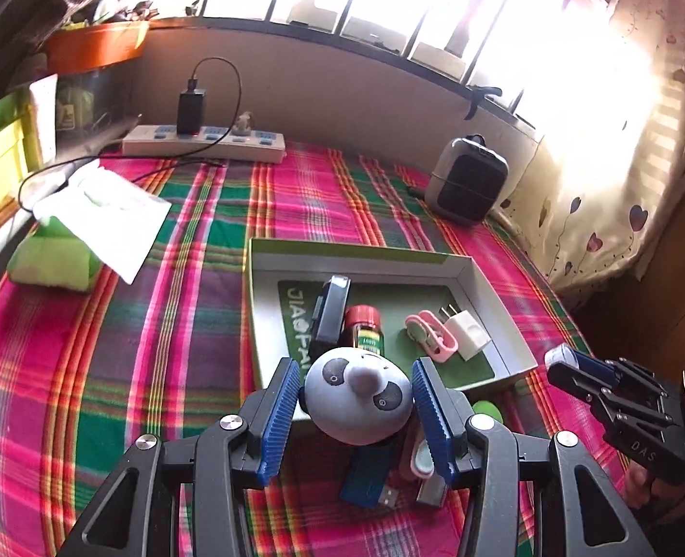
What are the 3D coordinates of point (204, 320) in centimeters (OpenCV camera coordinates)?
(-10.4, 3.0, 20.4)

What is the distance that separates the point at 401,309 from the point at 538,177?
58.0cm

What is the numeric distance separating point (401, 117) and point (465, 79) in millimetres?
177

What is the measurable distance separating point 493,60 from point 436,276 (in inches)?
21.40

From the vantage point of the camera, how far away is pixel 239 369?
0.19 m

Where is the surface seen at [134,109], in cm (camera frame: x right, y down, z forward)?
(-44.5, -36.0, 44.0)

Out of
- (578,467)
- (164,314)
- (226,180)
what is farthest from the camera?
(226,180)

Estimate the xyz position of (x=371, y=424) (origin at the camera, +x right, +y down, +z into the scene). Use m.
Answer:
(0.011, 0.054, 0.101)

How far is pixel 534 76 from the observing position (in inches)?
18.48

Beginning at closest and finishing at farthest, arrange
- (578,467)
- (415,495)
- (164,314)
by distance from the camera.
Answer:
(578,467) < (415,495) < (164,314)

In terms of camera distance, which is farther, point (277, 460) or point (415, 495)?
point (415, 495)

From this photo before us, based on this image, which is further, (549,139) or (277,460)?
(549,139)

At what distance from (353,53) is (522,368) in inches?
22.92

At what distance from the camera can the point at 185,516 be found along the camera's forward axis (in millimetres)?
107

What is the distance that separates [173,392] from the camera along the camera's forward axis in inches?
6.23

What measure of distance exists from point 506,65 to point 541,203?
1.133 ft

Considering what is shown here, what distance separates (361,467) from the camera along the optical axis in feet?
0.49

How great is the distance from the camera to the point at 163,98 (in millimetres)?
445

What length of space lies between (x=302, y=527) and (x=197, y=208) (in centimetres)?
30.5

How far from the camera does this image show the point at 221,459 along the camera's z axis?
2.37 inches

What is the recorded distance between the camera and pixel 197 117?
35.4 centimetres

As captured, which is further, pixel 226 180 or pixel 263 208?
pixel 226 180

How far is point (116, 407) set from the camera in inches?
5.30
